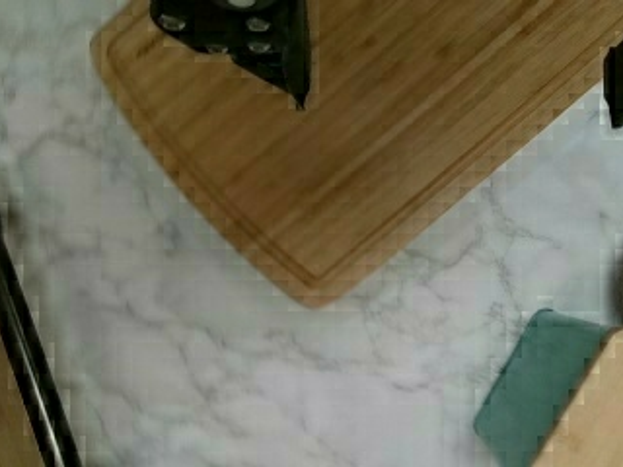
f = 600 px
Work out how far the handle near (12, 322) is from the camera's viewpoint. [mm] Roughly 409 mm from the viewpoint.
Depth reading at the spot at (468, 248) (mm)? Around 469 mm.
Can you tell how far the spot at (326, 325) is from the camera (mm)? 480 mm from the camera.
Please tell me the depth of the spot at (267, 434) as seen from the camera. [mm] Roughly 484 mm.
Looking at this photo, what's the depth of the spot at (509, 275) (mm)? That's 465 mm.
